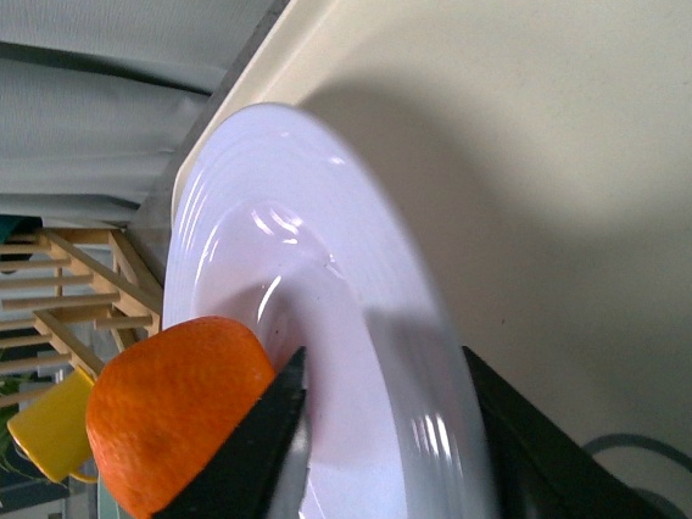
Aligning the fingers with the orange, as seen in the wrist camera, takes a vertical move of 4.8cm down.
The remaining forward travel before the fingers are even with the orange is 3.3cm.
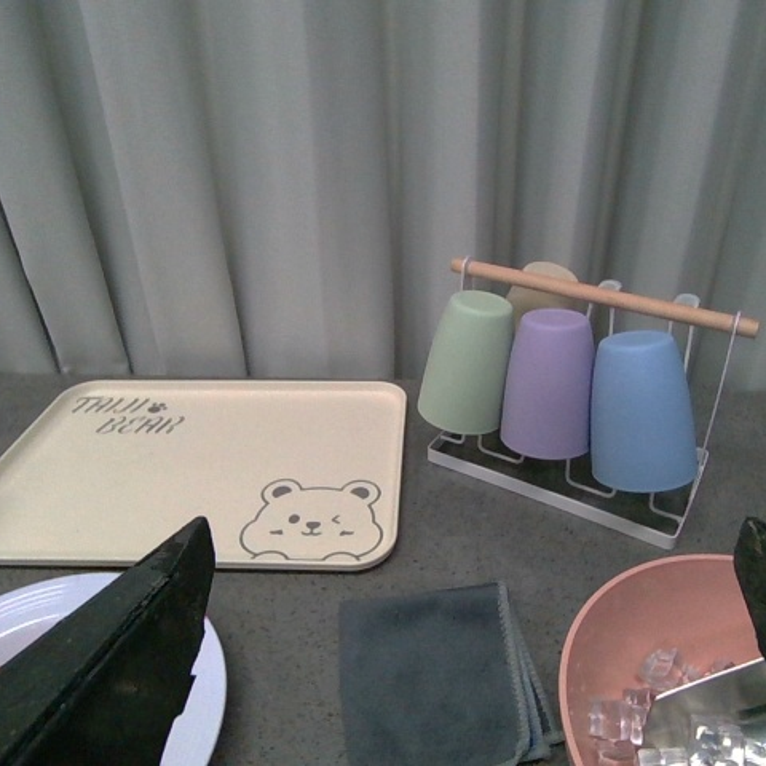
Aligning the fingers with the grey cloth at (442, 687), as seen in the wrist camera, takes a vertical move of 28.8cm down.
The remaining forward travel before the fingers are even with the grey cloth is 17.4cm.
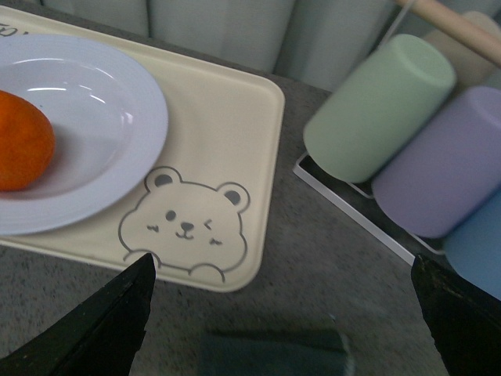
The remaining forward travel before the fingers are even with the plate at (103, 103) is 26.9cm.
